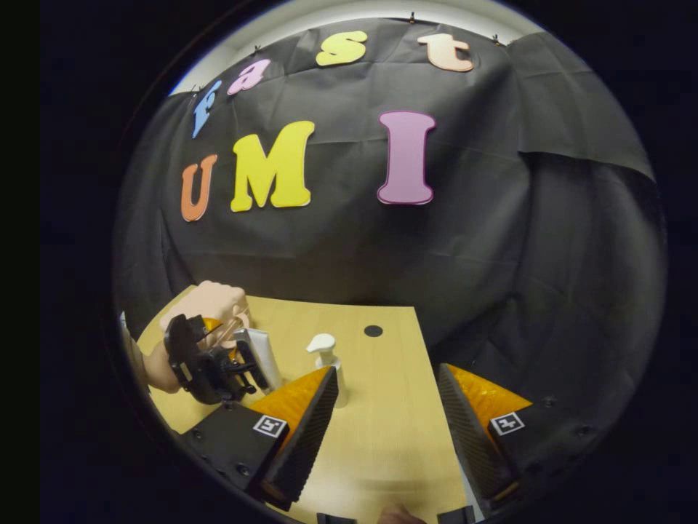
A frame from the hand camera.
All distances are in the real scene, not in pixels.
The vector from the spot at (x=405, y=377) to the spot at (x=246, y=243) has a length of 70 cm.
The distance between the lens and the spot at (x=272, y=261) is 76 cm.
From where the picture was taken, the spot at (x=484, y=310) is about 71 cm away.
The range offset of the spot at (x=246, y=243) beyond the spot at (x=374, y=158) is 20 cm.
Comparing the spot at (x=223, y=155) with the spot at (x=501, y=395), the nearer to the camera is the spot at (x=501, y=395).
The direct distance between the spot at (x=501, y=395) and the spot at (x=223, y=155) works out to 101 cm.
